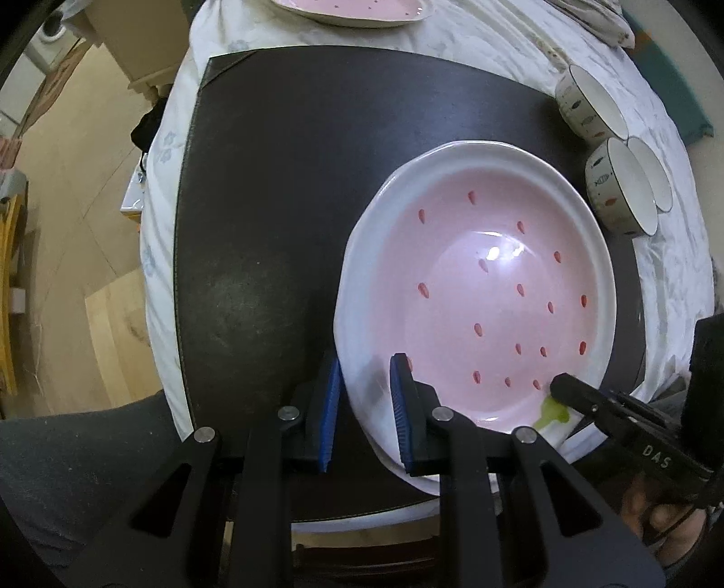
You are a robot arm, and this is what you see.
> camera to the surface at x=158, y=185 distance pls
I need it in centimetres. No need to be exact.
16 centimetres
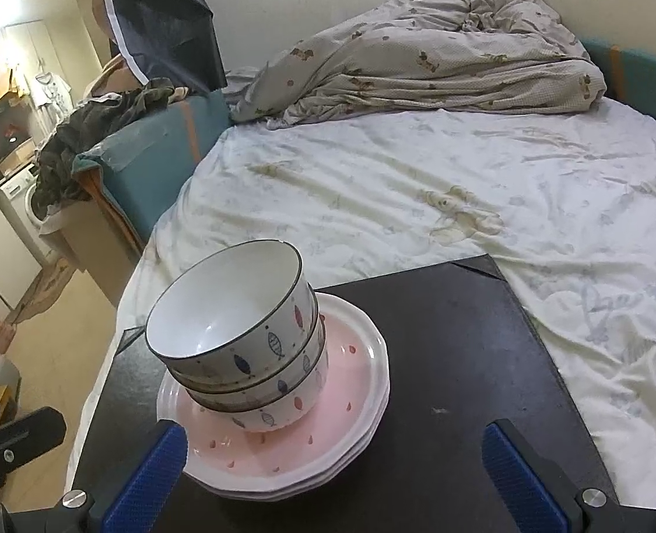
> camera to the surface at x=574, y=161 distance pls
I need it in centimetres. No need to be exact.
53 centimetres
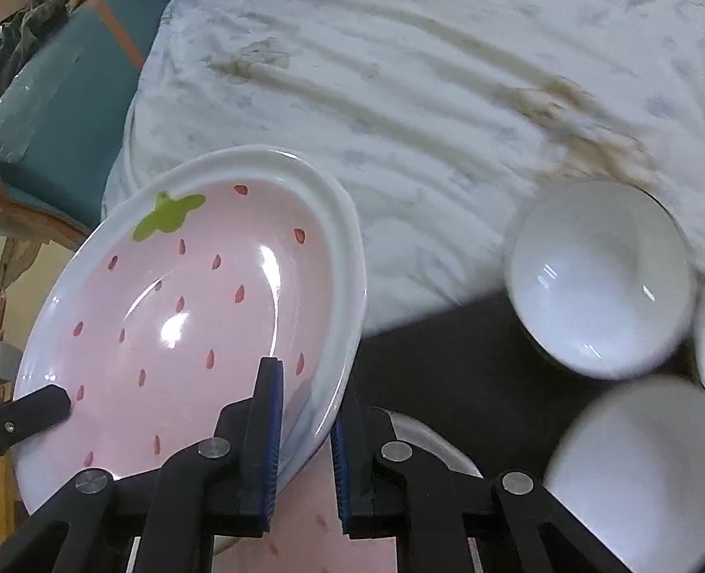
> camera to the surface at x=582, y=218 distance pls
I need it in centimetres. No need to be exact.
21 centimetres
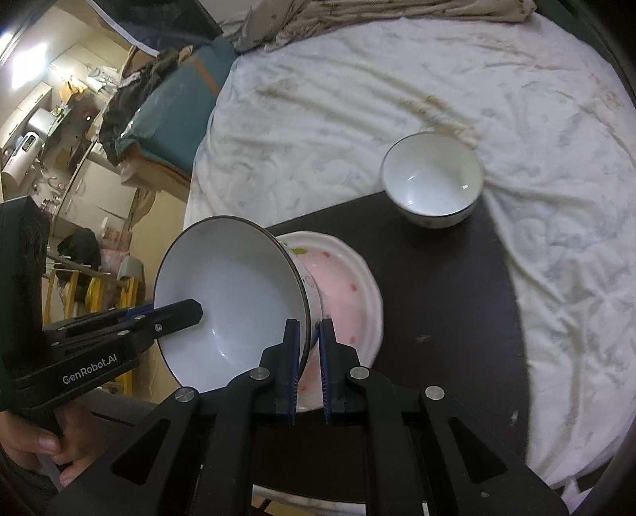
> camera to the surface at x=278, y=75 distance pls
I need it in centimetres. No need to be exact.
55 centimetres
